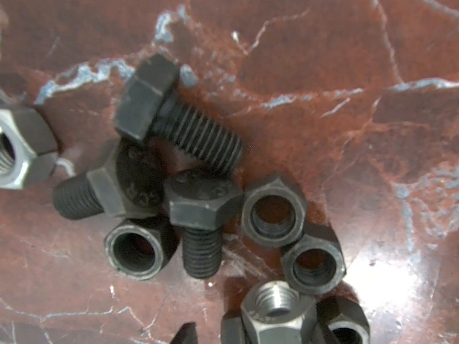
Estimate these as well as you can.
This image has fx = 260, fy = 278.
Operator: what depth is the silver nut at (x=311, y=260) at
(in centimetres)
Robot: 10
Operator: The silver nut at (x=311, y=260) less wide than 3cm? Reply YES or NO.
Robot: YES
